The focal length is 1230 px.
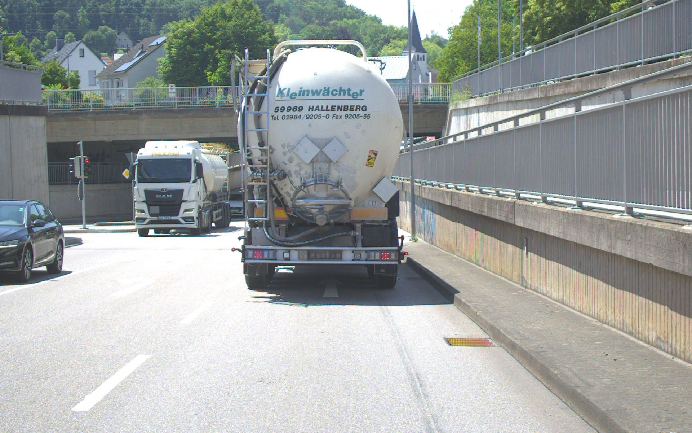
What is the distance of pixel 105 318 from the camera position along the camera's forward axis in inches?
610

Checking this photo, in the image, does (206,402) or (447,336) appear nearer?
(206,402)

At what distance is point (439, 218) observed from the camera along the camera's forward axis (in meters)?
36.9

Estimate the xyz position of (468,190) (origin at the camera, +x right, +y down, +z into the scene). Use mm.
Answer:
(2858, -493, 28298)

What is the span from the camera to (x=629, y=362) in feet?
34.0

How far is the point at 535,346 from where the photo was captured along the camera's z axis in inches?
456

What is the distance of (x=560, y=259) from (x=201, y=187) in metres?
35.1

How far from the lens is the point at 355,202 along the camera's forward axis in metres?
17.6

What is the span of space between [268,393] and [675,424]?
3421 mm

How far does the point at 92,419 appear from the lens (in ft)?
27.7

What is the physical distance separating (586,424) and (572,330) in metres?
4.45

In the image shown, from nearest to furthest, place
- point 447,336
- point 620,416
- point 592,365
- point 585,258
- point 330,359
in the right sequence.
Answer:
1. point 620,416
2. point 592,365
3. point 330,359
4. point 447,336
5. point 585,258

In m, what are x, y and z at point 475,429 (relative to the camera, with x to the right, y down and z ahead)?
(0.87, 1.42, 8.14)

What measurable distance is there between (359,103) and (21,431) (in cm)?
1062

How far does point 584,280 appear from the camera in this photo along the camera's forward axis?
14.2 metres

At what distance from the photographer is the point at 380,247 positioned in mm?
18132

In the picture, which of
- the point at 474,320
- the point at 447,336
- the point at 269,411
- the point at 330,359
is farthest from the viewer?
the point at 474,320

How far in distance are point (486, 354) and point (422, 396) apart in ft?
9.19

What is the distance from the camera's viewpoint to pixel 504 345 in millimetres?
12949

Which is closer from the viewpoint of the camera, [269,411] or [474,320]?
[269,411]

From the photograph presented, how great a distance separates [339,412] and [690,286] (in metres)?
3.16

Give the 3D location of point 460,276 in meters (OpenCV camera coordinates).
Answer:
(2.05, 1.12, 21.68)

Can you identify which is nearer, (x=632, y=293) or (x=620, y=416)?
(x=620, y=416)
